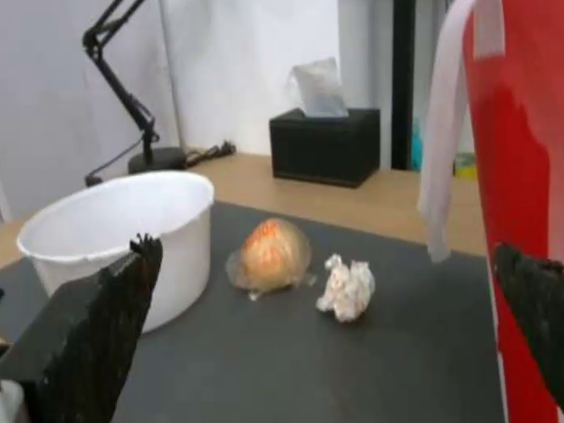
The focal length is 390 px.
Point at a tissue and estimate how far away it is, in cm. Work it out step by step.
Pixel: (348, 291)
Edges: (338, 320), (354, 261)
Span in the image = √((354 − 338)² + (320 − 261)²) = 61 px
Physical span ≈ 6.8 cm
Distance from the camera = focal length × physical span ÷ span in the image = 390 × 6.8 ÷ 61 = 43.5 cm
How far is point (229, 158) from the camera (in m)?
1.009
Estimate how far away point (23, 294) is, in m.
0.541
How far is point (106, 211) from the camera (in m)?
0.549
